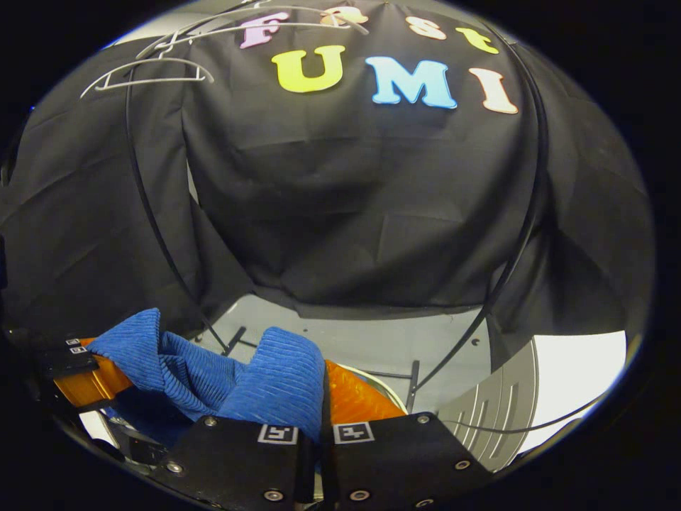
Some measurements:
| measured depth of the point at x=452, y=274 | 96.9 centimetres |
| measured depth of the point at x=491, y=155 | 64.9 centimetres |
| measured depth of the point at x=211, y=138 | 75.2 centimetres |
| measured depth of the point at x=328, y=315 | 109.6 centimetres |
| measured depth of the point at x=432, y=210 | 81.6 centimetres |
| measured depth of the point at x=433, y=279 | 98.9 centimetres |
